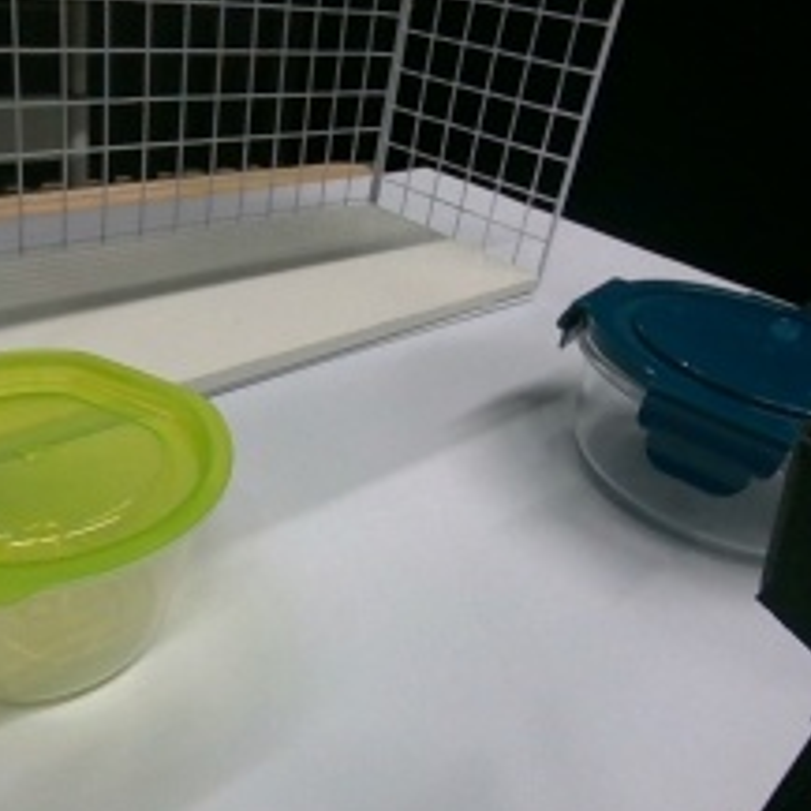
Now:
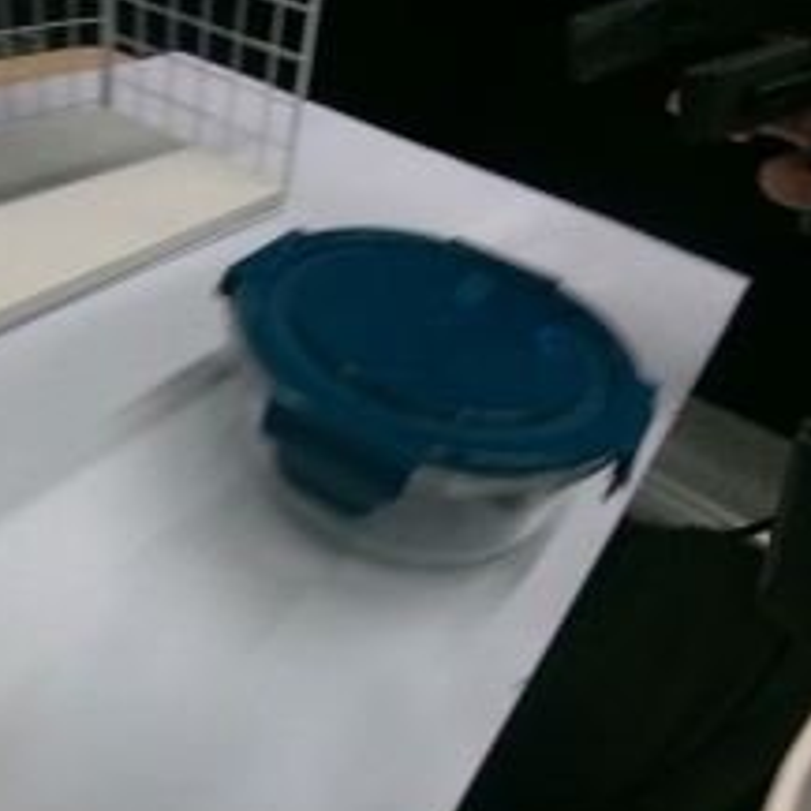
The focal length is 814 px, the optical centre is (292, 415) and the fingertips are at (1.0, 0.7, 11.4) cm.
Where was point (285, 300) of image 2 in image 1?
[629, 325]
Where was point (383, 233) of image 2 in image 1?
[691, 285]
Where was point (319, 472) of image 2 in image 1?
[685, 457]
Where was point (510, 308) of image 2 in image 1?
out of view
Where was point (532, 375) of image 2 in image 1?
out of view
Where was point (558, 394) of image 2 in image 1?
out of view
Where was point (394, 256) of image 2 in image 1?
[707, 302]
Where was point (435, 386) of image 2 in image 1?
[781, 393]
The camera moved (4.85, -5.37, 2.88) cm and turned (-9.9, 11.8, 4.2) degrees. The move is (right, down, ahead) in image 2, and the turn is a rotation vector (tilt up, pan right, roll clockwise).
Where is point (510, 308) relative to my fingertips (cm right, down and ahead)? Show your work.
Match in image 1: out of view, so can't triangulate
Depth by eye ≈ 30.5 cm
Right of the camera = (x - centre x) * depth / focal length = (510 - 292) * 30.5 / 814 = 8.2 cm
Down from the camera = (y - centre y) * depth / focal length = (308 - 415) * 30.5 / 814 = -4.0 cm
Offset = (right, down, depth) - fingertips = (8.2, -4.0, 30.5) - (1.0, 0.7, 11.4) = (7.2, -4.7, 19.1) cm
Between the fingers? no
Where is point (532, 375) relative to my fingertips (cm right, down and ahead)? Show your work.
Match in image 1: out of view, so can't triangulate
Depth by eye ≈ 27.3 cm
Right of the camera = (x - centre x) * depth / focal length = (532 - 292) * 27.3 / 814 = 8.0 cm
Down from the camera = (y - centre y) * depth / focal length = (375 - 415) * 27.3 / 814 = -1.3 cm
Offset = (right, down, depth) - fingertips = (8.0, -1.3, 27.3) - (1.0, 0.7, 11.4) = (7.0, -2.0, 15.9) cm
Between the fingers? no
